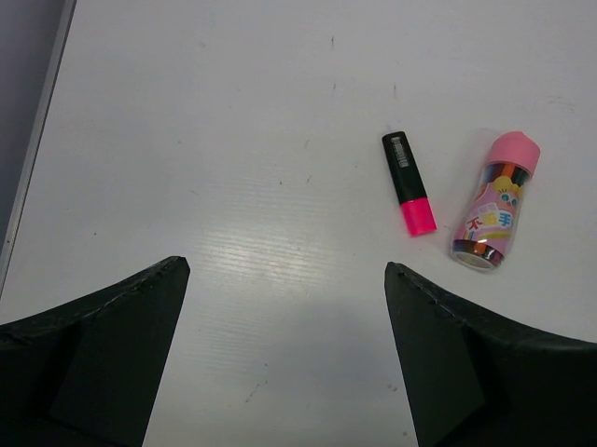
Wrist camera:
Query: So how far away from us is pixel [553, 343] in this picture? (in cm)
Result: Relative to the camera, pixel [553, 343] sits at a depth of 6.6 cm.
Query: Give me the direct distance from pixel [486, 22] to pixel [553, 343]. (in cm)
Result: The distance separating pixel [486, 22] and pixel [553, 343] is roughly 44.2 cm.
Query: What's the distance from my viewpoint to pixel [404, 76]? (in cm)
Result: The camera is separated from pixel [404, 76] by 38.8 cm.
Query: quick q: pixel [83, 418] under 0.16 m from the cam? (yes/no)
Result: yes
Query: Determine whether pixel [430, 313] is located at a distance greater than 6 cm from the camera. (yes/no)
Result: yes
